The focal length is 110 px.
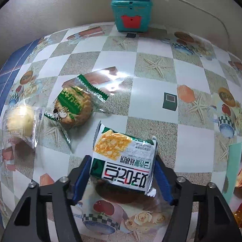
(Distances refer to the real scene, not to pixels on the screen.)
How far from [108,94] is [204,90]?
153 mm

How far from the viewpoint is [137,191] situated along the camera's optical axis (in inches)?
3.66

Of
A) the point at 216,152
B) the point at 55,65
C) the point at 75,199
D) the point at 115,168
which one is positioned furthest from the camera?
the point at 55,65

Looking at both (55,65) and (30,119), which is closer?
(30,119)

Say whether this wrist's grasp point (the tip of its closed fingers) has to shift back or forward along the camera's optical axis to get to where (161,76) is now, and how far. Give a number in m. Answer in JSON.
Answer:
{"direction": "forward", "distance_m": 0.028}

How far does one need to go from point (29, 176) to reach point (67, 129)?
11.4cm

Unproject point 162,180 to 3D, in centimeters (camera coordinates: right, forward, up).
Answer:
(3.4, 8.0, -4.8)

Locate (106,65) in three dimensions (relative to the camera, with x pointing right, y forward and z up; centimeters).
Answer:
(-2.3, 16.9, 8.9)

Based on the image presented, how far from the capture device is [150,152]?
100mm

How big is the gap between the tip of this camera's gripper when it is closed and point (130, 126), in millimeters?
38

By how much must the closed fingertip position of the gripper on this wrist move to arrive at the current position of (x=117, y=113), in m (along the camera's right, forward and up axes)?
(-0.005, 0.016, 0.052)

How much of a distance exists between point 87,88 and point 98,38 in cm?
15.1

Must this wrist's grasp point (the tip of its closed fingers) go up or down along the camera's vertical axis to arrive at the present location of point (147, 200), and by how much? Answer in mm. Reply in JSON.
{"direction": "down", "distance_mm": 52}

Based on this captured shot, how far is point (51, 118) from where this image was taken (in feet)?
0.47

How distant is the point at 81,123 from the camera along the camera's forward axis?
136 millimetres

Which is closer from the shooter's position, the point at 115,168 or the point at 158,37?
the point at 115,168

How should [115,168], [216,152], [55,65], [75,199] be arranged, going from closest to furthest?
1. [75,199]
2. [115,168]
3. [216,152]
4. [55,65]

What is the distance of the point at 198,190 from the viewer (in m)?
0.06

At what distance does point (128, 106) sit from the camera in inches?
5.71

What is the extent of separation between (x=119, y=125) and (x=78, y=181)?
83mm

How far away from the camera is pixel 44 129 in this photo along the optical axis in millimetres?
145

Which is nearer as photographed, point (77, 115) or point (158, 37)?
point (77, 115)

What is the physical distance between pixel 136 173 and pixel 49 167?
122 mm

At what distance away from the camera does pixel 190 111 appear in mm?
138

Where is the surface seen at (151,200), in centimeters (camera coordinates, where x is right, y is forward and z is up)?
(3.7, 11.0, -9.6)

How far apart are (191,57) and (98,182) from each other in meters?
0.26

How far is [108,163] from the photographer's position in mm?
99
